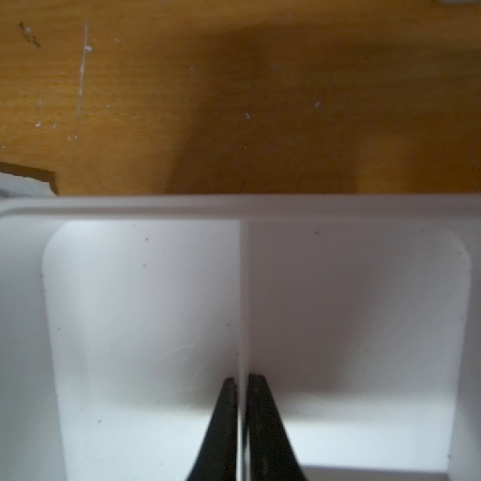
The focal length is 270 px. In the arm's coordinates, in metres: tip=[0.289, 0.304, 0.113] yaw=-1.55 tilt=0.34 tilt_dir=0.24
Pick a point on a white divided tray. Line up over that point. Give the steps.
White divided tray: at (405, 311)
Going straight down, the gripper lands at: (239, 391)
Error right in the image ~ 0.054 m
Error up in the image ~ 0.030 m
Image right, in the arm's axes = (cos(yaw), sin(yaw)) = (cos(-1.55), sin(-1.55)) = (0.021, -1.000)
Image up, in the arm's axes = (-sin(yaw), cos(yaw)) = (1.000, 0.021)
Move = error right * image right + error up * image up = 0.054 * (0.021, -1.000) + 0.030 * (1.000, 0.021) = (0.031, -0.053) m
New position = tip + move = (0.289, 0.304) + (0.031, -0.053) = (0.320, 0.251) m
Length of the move = sqrt(0.031**2 + (-0.053)**2) = 0.061 m
Lined up to begin with (within 0.02 m)? 0.061 >= 0.02, so no
